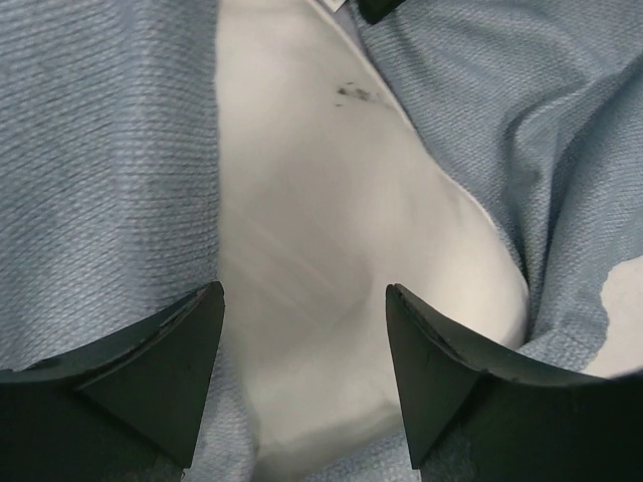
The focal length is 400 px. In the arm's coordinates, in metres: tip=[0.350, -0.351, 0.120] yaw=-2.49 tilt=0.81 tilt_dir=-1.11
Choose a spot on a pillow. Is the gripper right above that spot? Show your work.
Pillow: pixel (322, 251)
Going straight down, the gripper lands at: (298, 279)
Error right in the image ~ 0.010 m
Error up in the image ~ 0.012 m
Image right, in the arm's axes = (cos(yaw), sin(yaw)) = (cos(-2.49), sin(-2.49)) = (-0.795, -0.606)
Image up, in the arm's axes = (-sin(yaw), cos(yaw)) = (0.606, -0.795)
Move = error right * image right + error up * image up = 0.010 * (-0.795, -0.606) + 0.012 * (0.606, -0.795) = (-0.001, -0.016) m
Goal = tip + move = (0.350, -0.351) + (-0.001, -0.016) = (0.349, -0.367) m
Length of the move = sqrt((-0.001)**2 + (-0.016)**2) = 0.016 m
Lined up (within 0.02 m)? 0.016 < 0.02, so yes
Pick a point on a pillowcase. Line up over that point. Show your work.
Pillowcase: pixel (101, 150)
Going straight down, the gripper lands at: (298, 279)
Error right in the image ~ -0.076 m
Error up in the image ~ 0.053 m
Image right, in the arm's axes = (cos(yaw), sin(yaw)) = (cos(-2.49), sin(-2.49)) = (-0.795, -0.606)
Image up, in the arm's axes = (-sin(yaw), cos(yaw)) = (0.606, -0.795)
Move = error right * image right + error up * image up = -0.076 * (-0.795, -0.606) + 0.053 * (0.606, -0.795) = (0.093, 0.004) m
Goal = tip + move = (0.350, -0.351) + (0.093, 0.004) = (0.443, -0.347) m
Length of the move = sqrt(0.093**2 + 0.004**2) = 0.093 m
Lined up before the move (within 0.02 m)? 0.093 >= 0.02, so no
